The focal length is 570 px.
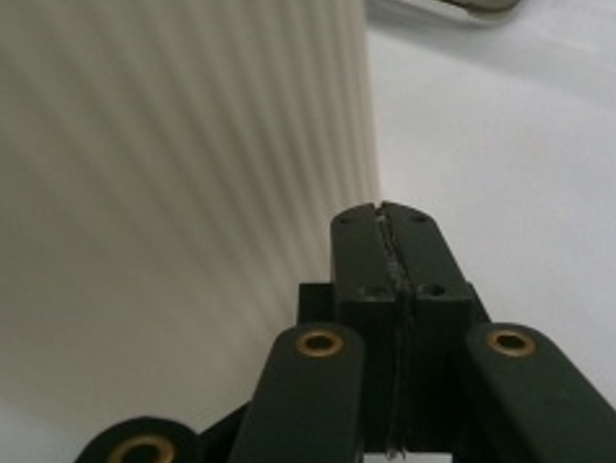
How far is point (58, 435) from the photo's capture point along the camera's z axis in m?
0.139

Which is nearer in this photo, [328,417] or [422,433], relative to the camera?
[328,417]

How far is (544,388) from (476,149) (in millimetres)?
111

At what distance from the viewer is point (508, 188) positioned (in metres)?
0.153

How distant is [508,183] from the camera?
15.4 centimetres

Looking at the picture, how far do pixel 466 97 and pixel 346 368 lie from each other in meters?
0.129

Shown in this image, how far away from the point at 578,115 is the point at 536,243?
0.152 ft

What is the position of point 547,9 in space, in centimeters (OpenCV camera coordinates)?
(8.2, -7.6, 18.8)

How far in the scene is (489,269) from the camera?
14.2cm

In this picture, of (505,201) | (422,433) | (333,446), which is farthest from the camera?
(505,201)

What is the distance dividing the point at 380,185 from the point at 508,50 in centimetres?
6.7

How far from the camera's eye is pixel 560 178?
152mm

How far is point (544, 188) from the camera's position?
0.151 metres

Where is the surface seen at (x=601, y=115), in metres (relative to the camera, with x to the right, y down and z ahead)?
(0.086, -0.034, 0.161)

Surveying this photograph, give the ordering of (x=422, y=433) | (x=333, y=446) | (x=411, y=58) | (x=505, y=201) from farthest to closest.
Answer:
(x=411, y=58), (x=505, y=201), (x=422, y=433), (x=333, y=446)

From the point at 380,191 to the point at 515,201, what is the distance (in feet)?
0.121

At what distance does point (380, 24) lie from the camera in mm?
197

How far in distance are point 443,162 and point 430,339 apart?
9.4 centimetres

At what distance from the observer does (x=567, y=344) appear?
5.07 inches

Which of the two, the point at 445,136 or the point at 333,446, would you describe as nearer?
the point at 333,446

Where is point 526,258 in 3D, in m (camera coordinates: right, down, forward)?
(0.056, 0.007, 0.142)

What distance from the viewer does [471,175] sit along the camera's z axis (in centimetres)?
15.8

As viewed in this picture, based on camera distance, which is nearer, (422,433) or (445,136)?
(422,433)
